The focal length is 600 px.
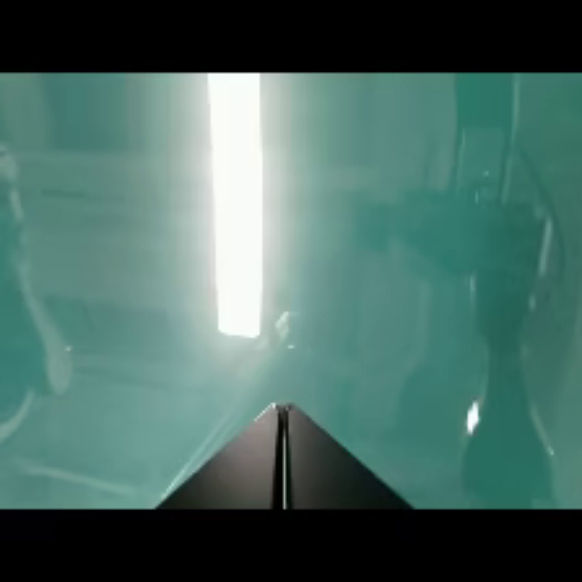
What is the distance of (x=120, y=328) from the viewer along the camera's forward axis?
0.328 metres

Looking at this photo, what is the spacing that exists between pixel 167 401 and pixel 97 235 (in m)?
0.099

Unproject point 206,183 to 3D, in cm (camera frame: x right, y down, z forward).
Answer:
(-2.2, -6.7, 28.4)

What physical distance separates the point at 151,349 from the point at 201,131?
0.119 m

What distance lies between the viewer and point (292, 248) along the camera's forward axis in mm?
284

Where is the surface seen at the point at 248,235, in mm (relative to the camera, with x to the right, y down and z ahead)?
(-2, -43, 288)

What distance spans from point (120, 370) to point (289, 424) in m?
0.209

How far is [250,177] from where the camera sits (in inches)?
10.92

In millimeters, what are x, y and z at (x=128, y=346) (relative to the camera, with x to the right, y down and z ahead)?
(-69, 13, 331)

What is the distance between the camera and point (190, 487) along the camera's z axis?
115 mm

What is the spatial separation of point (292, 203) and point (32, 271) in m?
0.153

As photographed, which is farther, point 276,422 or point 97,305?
point 97,305

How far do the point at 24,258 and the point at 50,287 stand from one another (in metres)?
0.021

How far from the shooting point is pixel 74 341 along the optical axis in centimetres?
34.0

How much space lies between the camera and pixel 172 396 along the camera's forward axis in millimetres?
333

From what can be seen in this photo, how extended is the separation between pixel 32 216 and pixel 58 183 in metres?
0.026

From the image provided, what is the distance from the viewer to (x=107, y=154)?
29.4 cm

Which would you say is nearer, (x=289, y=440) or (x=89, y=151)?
(x=289, y=440)

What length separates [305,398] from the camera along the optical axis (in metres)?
0.310

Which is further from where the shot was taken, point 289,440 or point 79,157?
point 79,157

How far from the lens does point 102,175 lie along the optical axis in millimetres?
298
